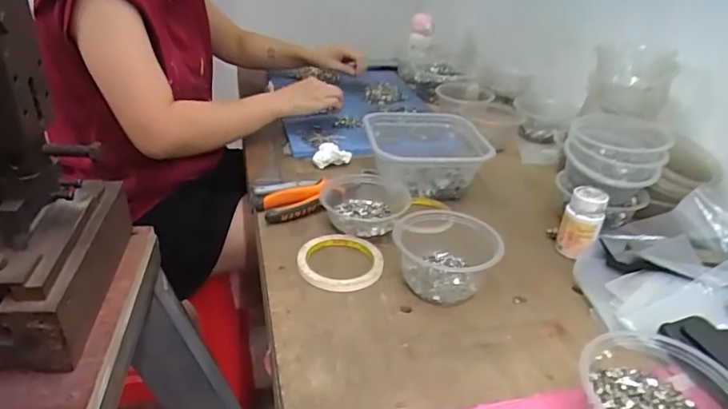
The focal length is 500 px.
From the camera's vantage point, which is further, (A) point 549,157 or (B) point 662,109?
(A) point 549,157

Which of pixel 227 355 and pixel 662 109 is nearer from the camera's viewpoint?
pixel 662 109

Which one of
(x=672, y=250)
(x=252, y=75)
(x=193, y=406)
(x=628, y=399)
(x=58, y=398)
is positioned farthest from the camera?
(x=252, y=75)

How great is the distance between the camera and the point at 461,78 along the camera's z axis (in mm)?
1073

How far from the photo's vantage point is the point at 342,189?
0.69m

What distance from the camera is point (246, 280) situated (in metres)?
1.06

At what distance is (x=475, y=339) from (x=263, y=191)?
13.88 inches

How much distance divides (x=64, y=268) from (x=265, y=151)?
39.6 cm

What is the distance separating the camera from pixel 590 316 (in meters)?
0.54

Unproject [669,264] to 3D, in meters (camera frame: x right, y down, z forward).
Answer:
(0.351, 0.068, 0.579)

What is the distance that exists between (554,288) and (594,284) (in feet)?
0.14

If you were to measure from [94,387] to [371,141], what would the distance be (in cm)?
50.6

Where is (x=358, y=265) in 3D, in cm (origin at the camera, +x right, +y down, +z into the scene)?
(-0.7, 6.9, 57.3)

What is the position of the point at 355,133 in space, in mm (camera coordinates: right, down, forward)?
(-15, -124, 885)

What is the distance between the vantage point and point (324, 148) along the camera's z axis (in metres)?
0.79

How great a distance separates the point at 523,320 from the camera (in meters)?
0.53

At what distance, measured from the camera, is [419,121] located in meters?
0.80

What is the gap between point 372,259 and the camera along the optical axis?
582 mm

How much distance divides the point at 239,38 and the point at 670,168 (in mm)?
855

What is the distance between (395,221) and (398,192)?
0.07 metres

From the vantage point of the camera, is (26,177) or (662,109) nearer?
(26,177)

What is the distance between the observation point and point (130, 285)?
57.3 cm

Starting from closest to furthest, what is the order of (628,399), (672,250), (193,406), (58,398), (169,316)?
(628,399) < (58,398) < (672,250) < (169,316) < (193,406)
